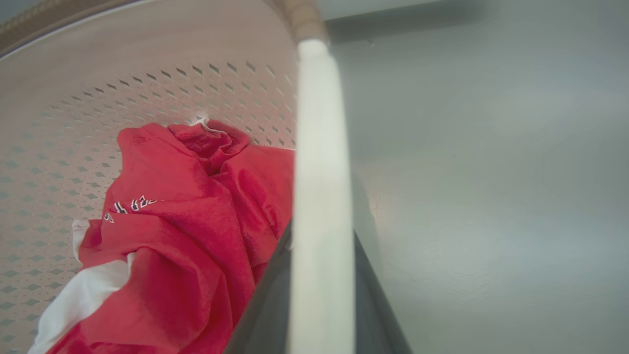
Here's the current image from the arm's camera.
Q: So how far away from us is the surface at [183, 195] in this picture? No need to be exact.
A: 14 cm
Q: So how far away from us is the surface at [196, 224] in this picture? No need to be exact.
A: 15 cm
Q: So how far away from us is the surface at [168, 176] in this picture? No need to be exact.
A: 14 cm
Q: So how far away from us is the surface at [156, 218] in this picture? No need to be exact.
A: 14 cm
